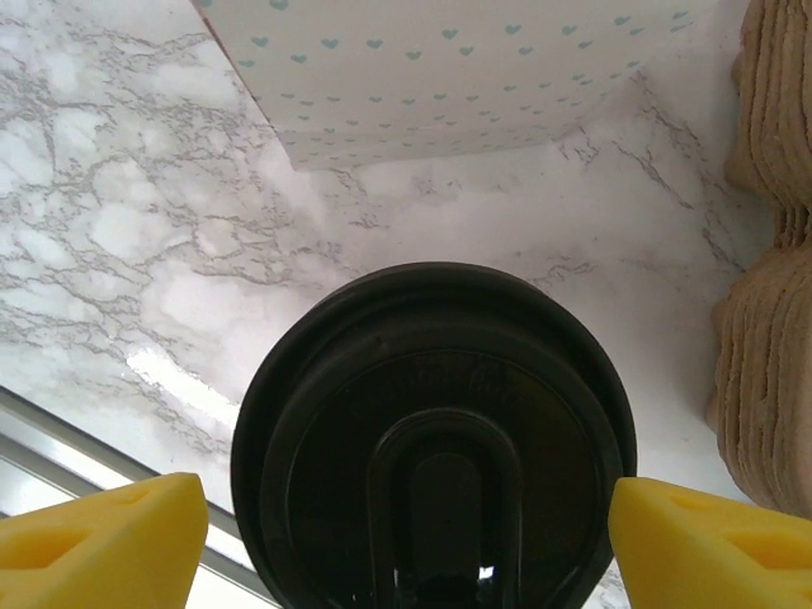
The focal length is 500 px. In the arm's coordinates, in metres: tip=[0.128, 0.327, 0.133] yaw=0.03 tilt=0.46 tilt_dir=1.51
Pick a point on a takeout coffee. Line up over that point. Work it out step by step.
Takeout coffee: pixel (432, 444)
Spot straight below the gripper: (408, 498)
Gap right in the image ≈ 0.004 m
Gap up in the image ≈ 0.011 m
Image right, in the arm's axes = (cos(yaw), sin(yaw)) = (cos(0.03), sin(0.03)) = (1.000, 0.030)
Image up, in the arm's axes = (-sin(yaw), cos(yaw)) = (-0.030, 1.000)
Move = gap right × image right + gap up × image up = 0.004 × (1.000, 0.030) + 0.011 × (-0.030, 1.000) = (0.004, 0.011) m
Target = tip + move = (0.128, 0.327) + (0.004, 0.011) = (0.132, 0.338) m
Distance to move = √(0.004² + 0.011²) = 0.012 m
Lined up before moving (within 0.02 m)? 0.012 < 0.02, so yes
